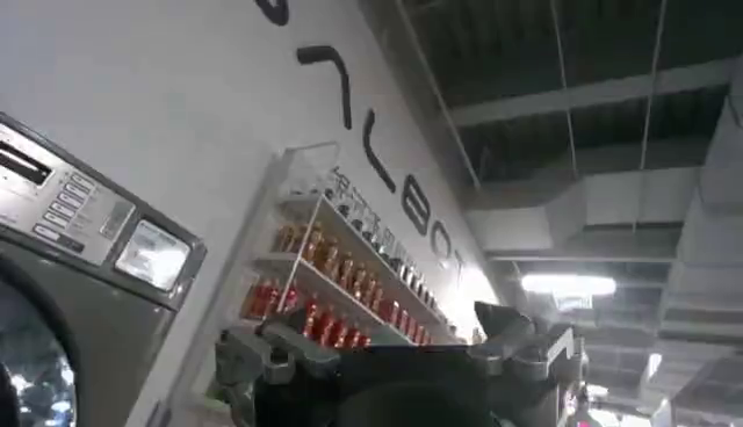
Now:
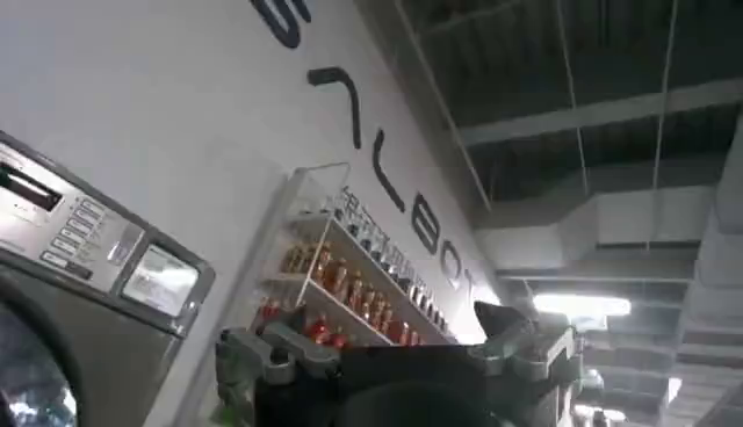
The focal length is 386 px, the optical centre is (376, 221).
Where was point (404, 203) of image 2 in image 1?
[395, 184]
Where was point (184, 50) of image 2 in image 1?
[169, 26]
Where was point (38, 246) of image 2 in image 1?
[30, 219]
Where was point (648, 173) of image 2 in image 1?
[636, 155]
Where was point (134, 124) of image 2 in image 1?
[119, 102]
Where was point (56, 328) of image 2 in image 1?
[50, 300]
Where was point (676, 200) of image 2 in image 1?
[662, 181]
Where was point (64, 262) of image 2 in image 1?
[56, 235]
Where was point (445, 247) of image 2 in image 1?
[435, 228]
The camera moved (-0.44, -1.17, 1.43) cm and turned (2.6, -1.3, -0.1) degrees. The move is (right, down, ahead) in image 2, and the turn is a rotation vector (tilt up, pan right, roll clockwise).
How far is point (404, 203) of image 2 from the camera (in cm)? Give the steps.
Match in image 1: (395, 184)
Lens distortion: small
Without the rotation = (395, 184) rotated by (-2.6, 1.3, 0.1) degrees = (404, 202)
Parallax in y = 202 - 203 = -1 px, too small to triangulate
Depth ≈ 342.1 cm
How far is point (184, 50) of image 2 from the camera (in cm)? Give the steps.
Match in image 1: (169, 26)
Lens distortion: small
Without the rotation = (169, 26) rotated by (-2.6, 1.3, 0.1) degrees = (185, 49)
Parallax in x = 185 - 184 = 1 px, too small to triangulate
Depth ≈ 167.1 cm
